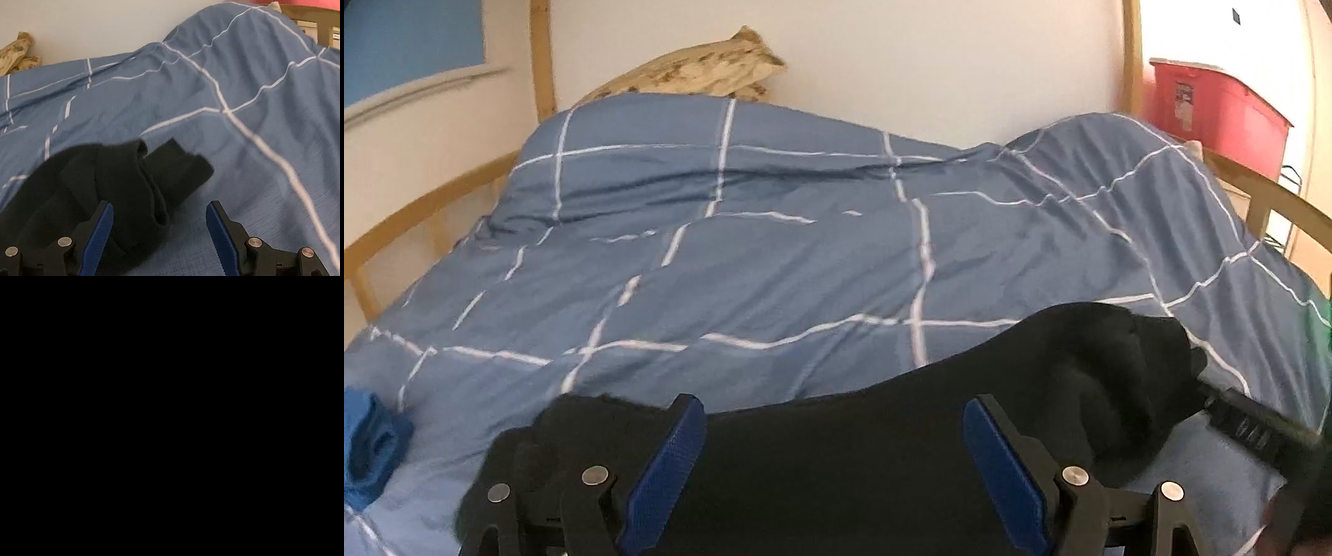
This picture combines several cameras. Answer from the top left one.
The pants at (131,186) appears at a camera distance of 140mm.
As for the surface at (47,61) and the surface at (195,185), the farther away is the surface at (47,61).
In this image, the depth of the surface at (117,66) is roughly 691mm.
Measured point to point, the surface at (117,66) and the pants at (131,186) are 655mm apart.
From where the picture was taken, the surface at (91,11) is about 736mm away.
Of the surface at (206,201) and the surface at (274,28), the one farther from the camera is the surface at (274,28).
